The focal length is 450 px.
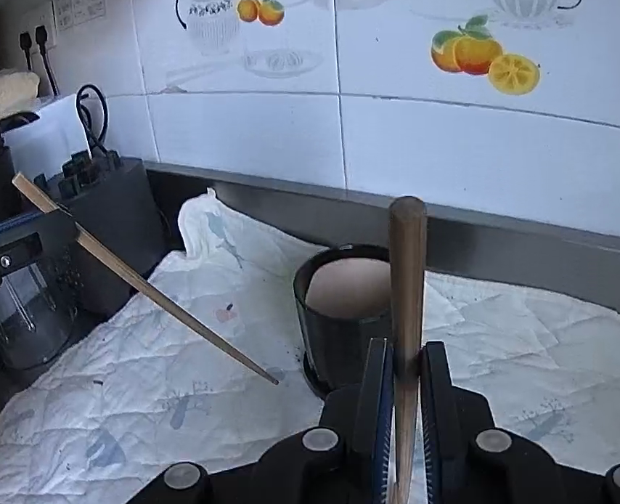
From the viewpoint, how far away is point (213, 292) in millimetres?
551

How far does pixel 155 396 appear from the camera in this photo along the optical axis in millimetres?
421

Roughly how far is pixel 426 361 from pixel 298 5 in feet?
1.34

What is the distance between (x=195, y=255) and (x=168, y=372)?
0.619 feet

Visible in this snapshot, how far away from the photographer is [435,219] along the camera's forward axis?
1.401 feet

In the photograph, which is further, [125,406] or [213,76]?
[213,76]

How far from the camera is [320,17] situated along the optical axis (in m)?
0.40

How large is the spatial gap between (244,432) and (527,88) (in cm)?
39.3

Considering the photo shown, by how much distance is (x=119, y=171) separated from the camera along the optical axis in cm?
53.3

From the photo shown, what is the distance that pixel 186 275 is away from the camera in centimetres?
58.7

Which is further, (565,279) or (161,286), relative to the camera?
(161,286)

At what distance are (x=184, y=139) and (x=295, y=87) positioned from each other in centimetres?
21.5

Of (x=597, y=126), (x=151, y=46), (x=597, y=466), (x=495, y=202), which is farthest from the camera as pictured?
(x=151, y=46)

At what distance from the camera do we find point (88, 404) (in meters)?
0.41

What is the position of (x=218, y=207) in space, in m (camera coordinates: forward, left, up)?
(0.577, 0.121, 0.057)

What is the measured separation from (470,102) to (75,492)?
513 mm

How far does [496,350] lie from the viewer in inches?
15.96

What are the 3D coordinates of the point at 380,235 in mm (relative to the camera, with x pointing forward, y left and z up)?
(472, -76, 17)

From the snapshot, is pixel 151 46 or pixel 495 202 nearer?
pixel 495 202

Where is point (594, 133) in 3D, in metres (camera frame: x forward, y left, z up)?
(0.318, -0.243, 0.104)

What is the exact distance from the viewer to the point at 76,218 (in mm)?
475

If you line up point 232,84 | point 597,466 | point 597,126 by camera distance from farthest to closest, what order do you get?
point 232,84 → point 597,126 → point 597,466

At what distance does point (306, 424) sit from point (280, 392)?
0.04 m
